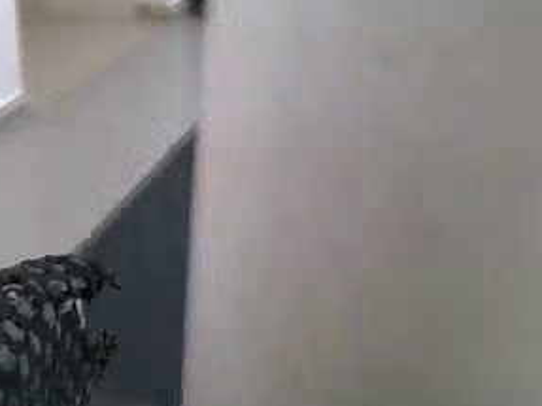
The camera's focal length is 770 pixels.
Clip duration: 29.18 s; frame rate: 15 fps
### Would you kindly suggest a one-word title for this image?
Indoors

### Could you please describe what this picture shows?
A blurry close view of a large, plain, pale surface fills the right side, with a dark area and a black-and-grey textured object at the lower left and a light floor-like area behind them.

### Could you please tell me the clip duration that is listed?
29.18 s

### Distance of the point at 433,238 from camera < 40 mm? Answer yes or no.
No.

